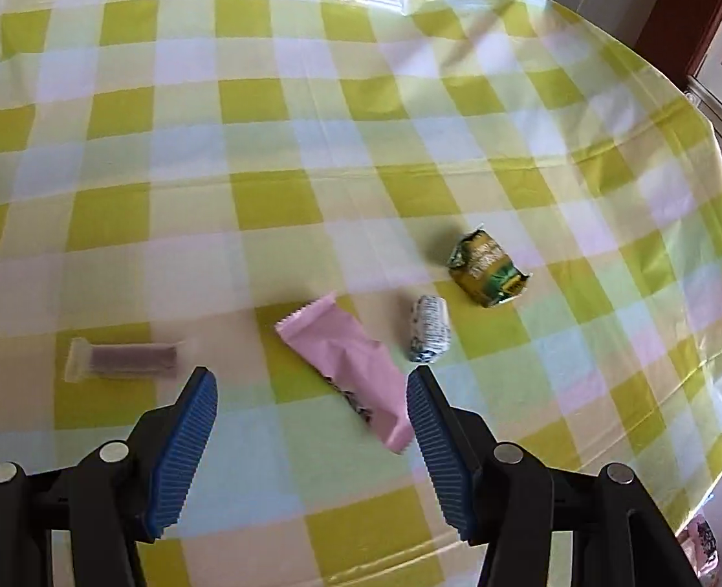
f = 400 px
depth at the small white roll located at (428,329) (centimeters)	21
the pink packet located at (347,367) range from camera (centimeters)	18
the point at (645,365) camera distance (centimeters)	27
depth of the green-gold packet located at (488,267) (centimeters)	24
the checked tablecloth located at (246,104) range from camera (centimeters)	30
